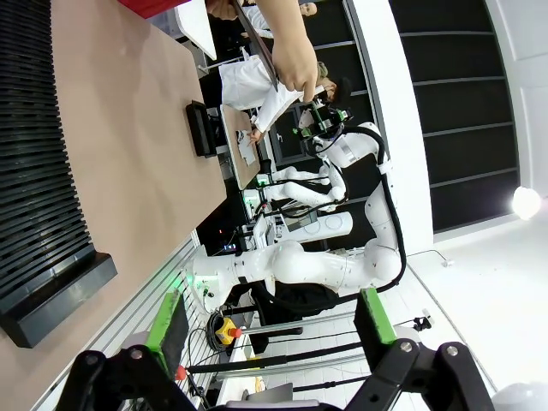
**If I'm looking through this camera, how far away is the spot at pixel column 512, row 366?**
1965 mm

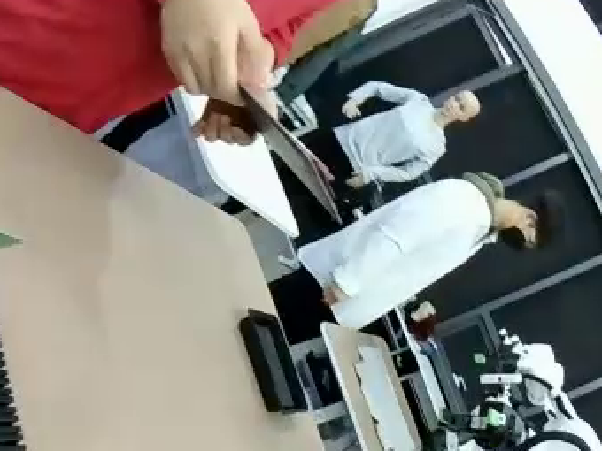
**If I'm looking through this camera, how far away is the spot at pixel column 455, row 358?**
4824 mm

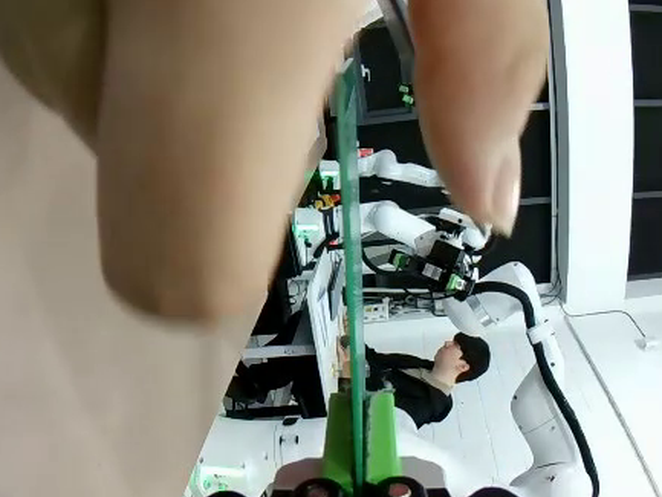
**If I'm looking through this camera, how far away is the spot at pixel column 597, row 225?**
4516 mm

